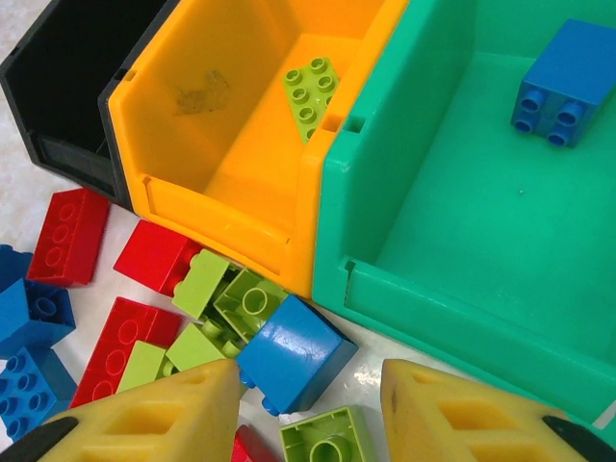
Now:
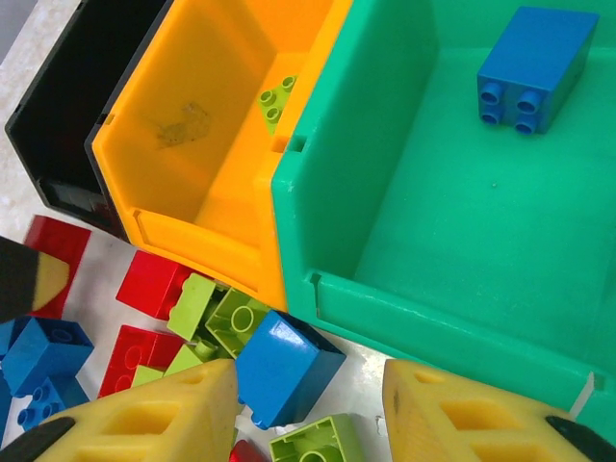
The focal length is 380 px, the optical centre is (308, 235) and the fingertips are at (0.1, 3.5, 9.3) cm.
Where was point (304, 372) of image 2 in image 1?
[323, 361]
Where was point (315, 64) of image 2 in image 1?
[371, 48]
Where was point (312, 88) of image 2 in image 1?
[369, 70]
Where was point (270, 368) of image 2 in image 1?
[287, 354]
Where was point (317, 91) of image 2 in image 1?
[377, 73]
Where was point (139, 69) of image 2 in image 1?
[167, 26]
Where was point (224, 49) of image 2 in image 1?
[254, 20]
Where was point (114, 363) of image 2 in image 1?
[105, 336]
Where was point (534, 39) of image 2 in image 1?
[582, 53]
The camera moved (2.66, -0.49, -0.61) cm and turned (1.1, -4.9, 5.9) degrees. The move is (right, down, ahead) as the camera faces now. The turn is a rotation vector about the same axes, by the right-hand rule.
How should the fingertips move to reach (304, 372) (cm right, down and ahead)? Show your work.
Same point in image 1: (323, 361)
Lens distortion: small
With the camera's turn undone = (323, 361) rotated by (-1.1, 4.9, -5.9) degrees = (369, 366)
Disparity in x = 369 − 304 = 65 px
Pixels from centre = 369 − 308 = 61 px
Depth = (focal length × move right − pixels from centre × move ahead) ÷ disparity = (380 × 2.66 − 61 × (-0.61)) ÷ 65 = (1010.8 − (-37.21)) ÷ 65 = 1048.01 ÷ 65 = 16.1 cm
Right of the camera = (x − centre x) × depth ÷ focal length = (304 − 308) × 16.1 ÷ 380 = -0.2 cm
Down from the camera = (y − centre y) × depth ÷ focal length = (372 − 235) × 16.1 ÷ 380 = 5.8 cm
From the fingertips = (right, down, depth) − fingertips = (-0.2, 5.8, 16.1) − (0.1, 3.5, 9.3) = (-0.3, 2.3, 6.8) cm
Between the fingers? no
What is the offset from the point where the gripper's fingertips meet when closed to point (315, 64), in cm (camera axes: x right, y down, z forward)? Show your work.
Same point in image 1: (371, 48)
Lens distortion: small
With the camera's turn undone = (371, 48) rotated by (-1.1, 4.9, -5.9) degrees = (385, 47)
Disparity in x = 385 − 315 = 70 px
Pixels from centre = 385 − 308 = 77 px
Depth = (focal length × move right − pixels from centre × move ahead) ÷ disparity = (380 × 2.66 − 77 × (-0.61)) ÷ 70 = (1010.8 − (-46.97)) ÷ 70 = 1057.77 ÷ 70 = 15.1 cm
Right of the camera = (x − centre x) × depth ÷ focal length = (315 − 308) × 15.1 ÷ 380 = 0.3 cm
Down from the camera = (y − centre y) × depth ÷ focal length = (64 − 235) × 15.1 ÷ 380 = -6.8 cm
From the fingertips = (right, down, depth) − fingertips = (0.3, -6.8, 15.1) − (0.1, 3.5, 9.3) = (0.2, -10.3, 5.8) cm
Between the fingers? no
